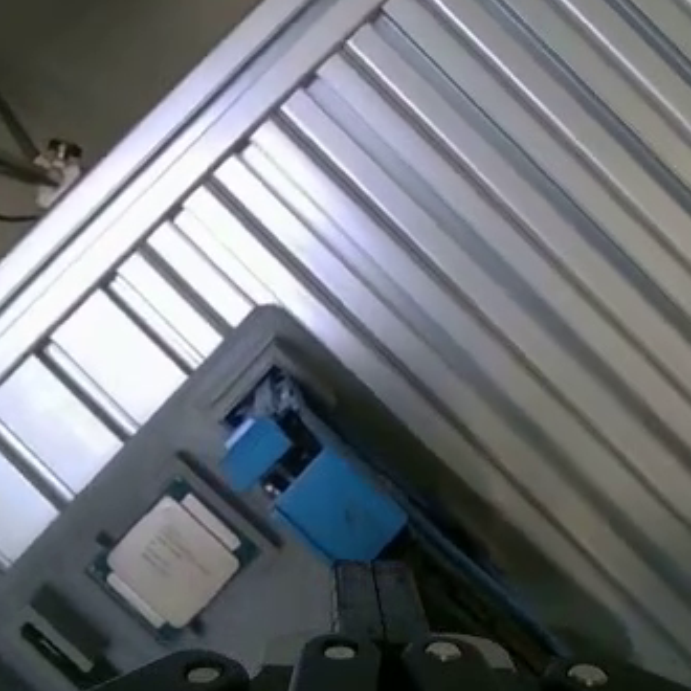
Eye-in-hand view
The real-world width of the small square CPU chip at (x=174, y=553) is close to 5 cm.
